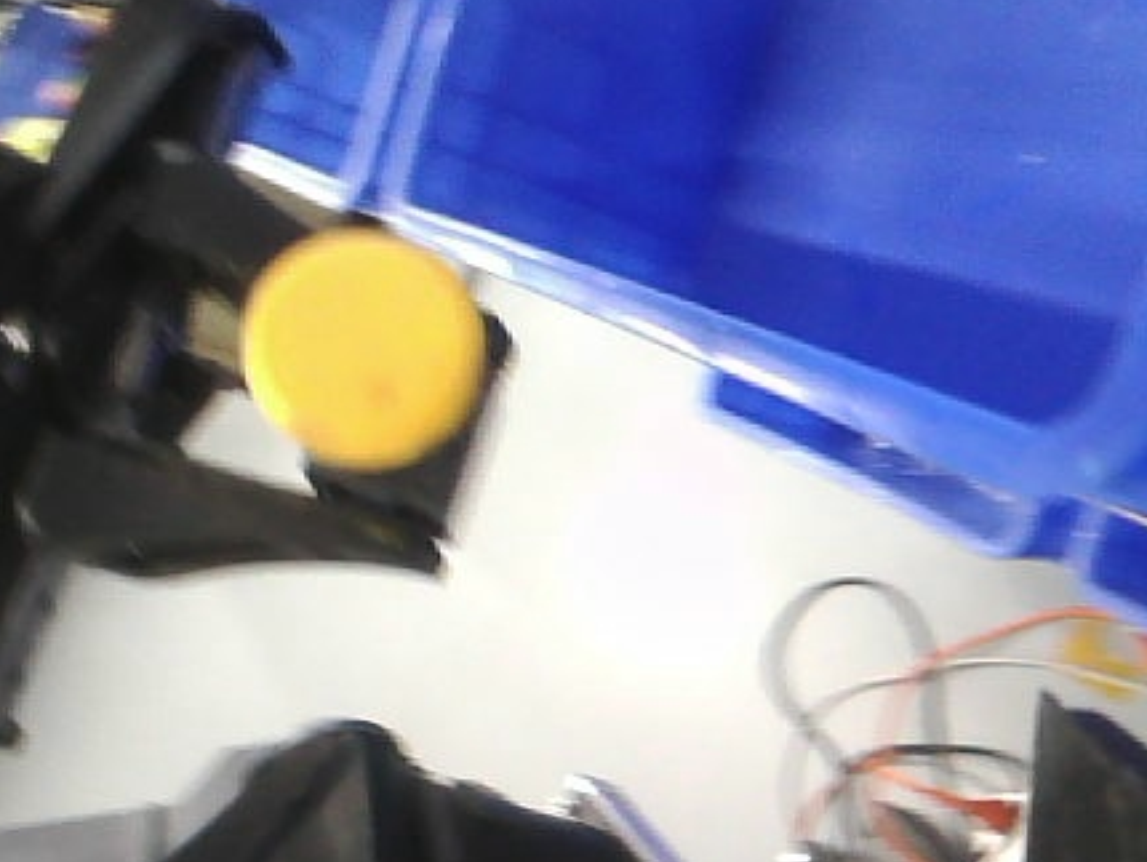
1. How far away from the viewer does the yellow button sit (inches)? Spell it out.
Eight inches
